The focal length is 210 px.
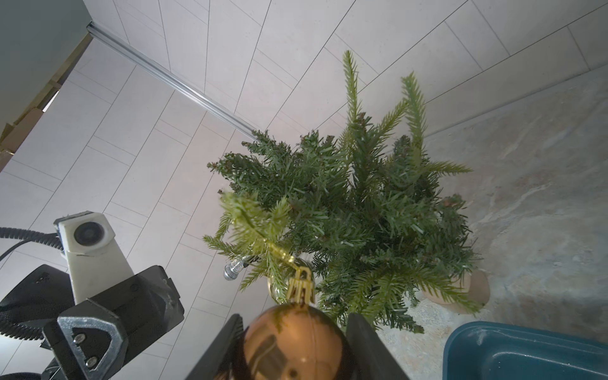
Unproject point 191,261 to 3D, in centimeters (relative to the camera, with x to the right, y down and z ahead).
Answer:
(-37.1, 20.0, 76.6)

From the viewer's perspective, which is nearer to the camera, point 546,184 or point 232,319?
point 232,319

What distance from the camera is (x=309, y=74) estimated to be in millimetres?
540

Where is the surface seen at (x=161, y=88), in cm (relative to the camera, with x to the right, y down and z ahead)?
(-47.5, -37.8, 75.9)

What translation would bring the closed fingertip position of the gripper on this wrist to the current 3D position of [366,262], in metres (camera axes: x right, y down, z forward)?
(0.070, 0.005, 0.112)

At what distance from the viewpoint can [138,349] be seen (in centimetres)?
21.0

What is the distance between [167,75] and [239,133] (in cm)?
29.7

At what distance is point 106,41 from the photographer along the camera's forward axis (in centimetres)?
69.4

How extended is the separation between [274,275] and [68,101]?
90.9 cm

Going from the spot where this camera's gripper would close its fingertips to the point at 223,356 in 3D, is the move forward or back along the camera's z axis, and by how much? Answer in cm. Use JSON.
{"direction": "back", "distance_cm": 2.7}

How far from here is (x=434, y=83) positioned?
44.1 cm

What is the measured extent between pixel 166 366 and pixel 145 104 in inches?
33.08

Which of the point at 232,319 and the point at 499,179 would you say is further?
the point at 499,179

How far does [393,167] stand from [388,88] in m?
0.390

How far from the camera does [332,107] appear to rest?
60.6 centimetres

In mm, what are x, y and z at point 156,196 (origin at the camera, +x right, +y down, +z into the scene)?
(-477, -16, 736)

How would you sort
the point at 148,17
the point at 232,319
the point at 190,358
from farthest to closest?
the point at 190,358 → the point at 148,17 → the point at 232,319

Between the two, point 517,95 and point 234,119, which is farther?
point 234,119

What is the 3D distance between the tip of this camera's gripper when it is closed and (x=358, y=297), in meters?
0.108

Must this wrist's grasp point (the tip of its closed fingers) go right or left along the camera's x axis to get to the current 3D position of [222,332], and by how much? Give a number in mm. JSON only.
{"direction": "left", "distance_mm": 28}

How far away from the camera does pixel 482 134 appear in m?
0.417

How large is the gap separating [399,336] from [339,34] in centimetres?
55.8

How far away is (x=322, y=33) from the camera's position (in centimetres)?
43.8

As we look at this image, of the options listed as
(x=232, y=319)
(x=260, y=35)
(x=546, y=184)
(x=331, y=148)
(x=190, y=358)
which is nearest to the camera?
(x=232, y=319)

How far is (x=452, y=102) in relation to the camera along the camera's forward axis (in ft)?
1.514

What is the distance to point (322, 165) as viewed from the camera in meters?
0.189

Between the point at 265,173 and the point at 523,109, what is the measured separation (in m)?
0.481
